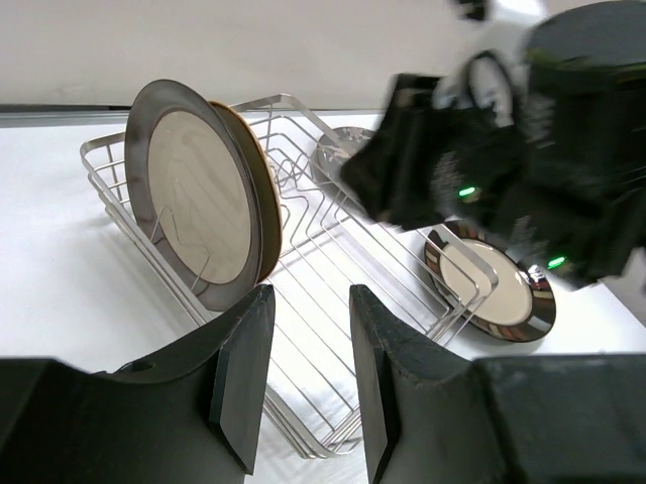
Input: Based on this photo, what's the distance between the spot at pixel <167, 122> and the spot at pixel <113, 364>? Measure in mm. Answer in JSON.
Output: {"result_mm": 239}
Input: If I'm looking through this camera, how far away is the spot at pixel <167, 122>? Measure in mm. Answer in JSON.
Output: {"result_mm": 366}
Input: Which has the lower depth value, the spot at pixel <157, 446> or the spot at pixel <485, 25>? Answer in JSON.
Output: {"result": "spot at pixel <157, 446>"}
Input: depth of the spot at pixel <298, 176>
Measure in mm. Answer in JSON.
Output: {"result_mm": 638}
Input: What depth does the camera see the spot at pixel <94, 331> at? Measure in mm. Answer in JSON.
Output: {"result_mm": 396}
